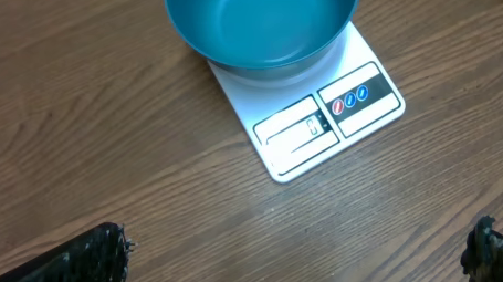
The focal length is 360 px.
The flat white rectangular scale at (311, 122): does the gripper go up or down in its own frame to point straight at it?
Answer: To aim directly at the flat white rectangular scale at (311, 122), the end effector must shift, in its own frame, down.
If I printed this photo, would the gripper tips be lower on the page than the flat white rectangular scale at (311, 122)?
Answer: Yes.
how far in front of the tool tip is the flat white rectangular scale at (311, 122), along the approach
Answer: Close to 24.1 cm.
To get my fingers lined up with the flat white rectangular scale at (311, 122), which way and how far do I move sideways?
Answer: 1.0 cm to the right to line up with the flat white rectangular scale at (311, 122).
